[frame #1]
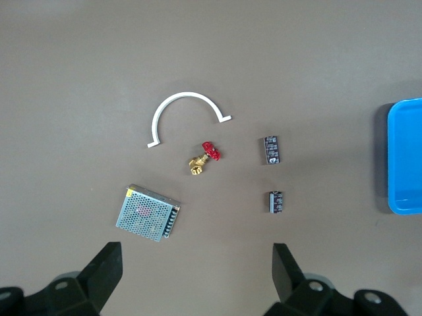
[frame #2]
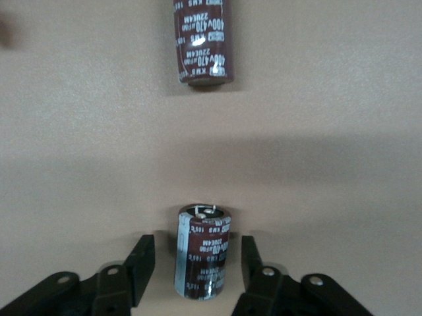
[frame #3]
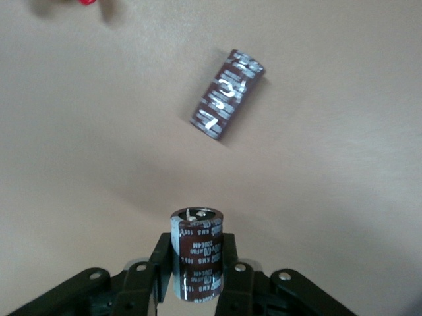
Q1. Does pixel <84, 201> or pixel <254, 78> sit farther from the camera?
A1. pixel <84, 201>

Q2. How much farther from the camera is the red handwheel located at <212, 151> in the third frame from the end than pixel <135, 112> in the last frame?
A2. 34.8 cm

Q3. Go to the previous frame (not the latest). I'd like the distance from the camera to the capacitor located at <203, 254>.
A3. 13.5 cm

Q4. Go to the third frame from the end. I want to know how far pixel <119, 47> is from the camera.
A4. 57.1 cm

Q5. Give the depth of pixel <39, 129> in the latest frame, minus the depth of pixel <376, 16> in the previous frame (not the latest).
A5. 7.7 cm

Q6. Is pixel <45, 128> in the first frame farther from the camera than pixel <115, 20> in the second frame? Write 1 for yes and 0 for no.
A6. 1

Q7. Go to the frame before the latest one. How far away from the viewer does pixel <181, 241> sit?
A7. 13.9 cm

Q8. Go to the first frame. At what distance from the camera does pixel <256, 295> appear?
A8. 66.2 cm

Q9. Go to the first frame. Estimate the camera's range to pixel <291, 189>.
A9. 61.6 cm

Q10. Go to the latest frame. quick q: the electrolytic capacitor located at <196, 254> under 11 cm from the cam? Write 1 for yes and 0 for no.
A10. 0

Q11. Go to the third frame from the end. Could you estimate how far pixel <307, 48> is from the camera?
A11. 56.5 cm

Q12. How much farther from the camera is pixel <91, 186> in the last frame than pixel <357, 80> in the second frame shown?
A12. 7.8 cm

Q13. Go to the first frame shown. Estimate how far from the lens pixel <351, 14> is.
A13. 55.3 cm

